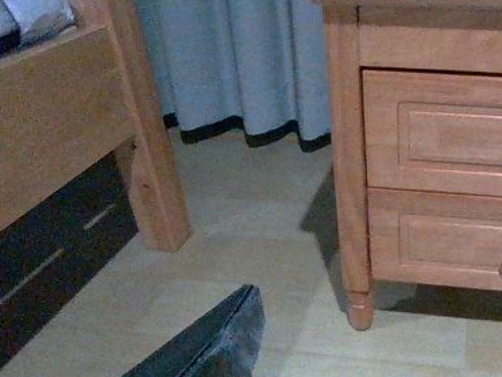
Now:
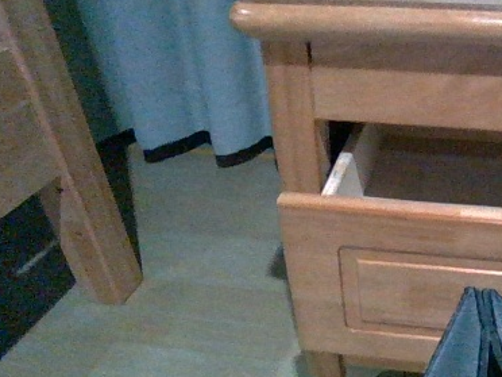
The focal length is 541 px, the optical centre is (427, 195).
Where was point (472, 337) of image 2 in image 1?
on the gripper
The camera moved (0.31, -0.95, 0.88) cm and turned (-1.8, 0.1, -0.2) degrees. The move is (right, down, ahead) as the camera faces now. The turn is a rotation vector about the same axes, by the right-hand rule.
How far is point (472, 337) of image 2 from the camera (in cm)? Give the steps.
In image 1: it moves with the camera, so can't triangulate
Depth ≈ 8.3 cm
